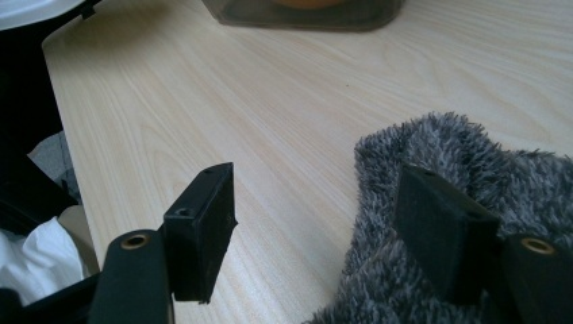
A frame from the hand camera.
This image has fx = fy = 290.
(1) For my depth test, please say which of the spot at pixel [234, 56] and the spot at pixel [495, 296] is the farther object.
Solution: spot at pixel [234, 56]
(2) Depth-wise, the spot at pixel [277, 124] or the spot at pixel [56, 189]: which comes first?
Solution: spot at pixel [277, 124]
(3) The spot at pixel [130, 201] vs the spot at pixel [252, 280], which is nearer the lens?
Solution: spot at pixel [252, 280]
